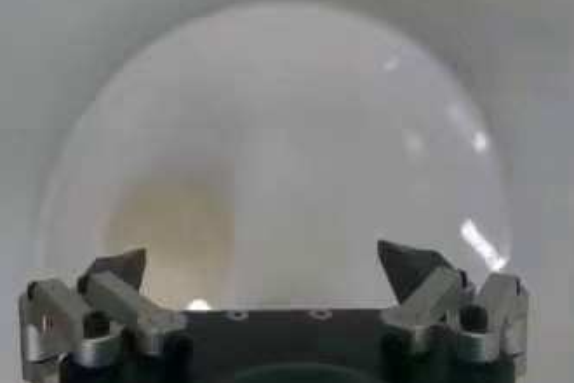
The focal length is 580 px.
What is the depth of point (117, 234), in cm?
36.2
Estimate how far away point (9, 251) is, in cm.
35.4
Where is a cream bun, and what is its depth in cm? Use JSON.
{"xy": [171, 230], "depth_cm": 37.1}
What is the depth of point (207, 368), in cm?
14.3
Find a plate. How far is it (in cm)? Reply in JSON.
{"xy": [376, 107], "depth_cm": 39.0}
